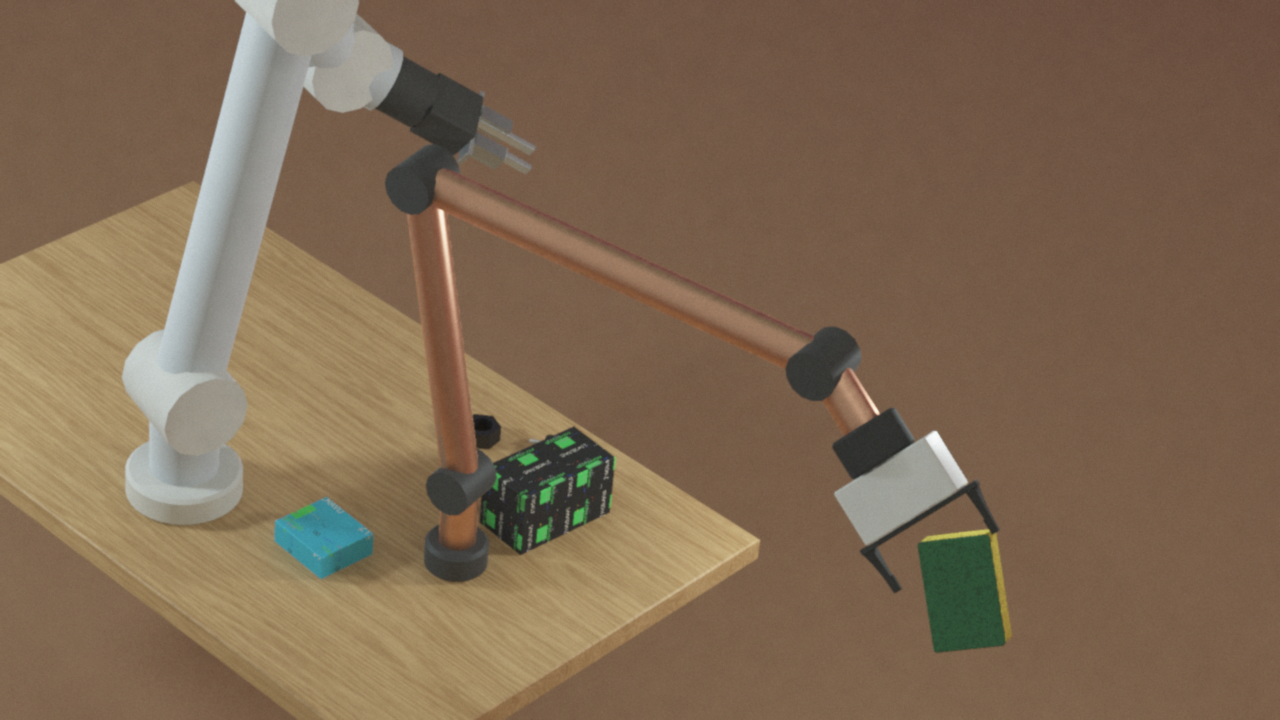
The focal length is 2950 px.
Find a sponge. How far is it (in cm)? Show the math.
Position in the image: (964, 591)
Opposite edges: (955, 533), (973, 648)
Size in the image = √((973 − 955)² + (648 − 533)²) = 116 px
Physical size ≈ 11.2 cm
Distance = focal length × physical size ÷ size in the image = 2950 × 11.2 ÷ 116 = 284.8 cm
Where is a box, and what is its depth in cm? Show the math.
Position in the image: (548, 490)
Opposite edges: (479, 521), (615, 457)
Size in the image = √((615 − 479)² + (521 − 457)²) = 150 px
Physical size ≈ 16.5 cm
Distance = focal length × physical size ÷ size in the image = 2950 × 16.5 ÷ 150 = 324.5 cm
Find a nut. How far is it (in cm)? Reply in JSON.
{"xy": [486, 431], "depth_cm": 336.3}
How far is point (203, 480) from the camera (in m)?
3.213
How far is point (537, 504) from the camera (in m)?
3.193
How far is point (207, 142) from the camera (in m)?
5.064
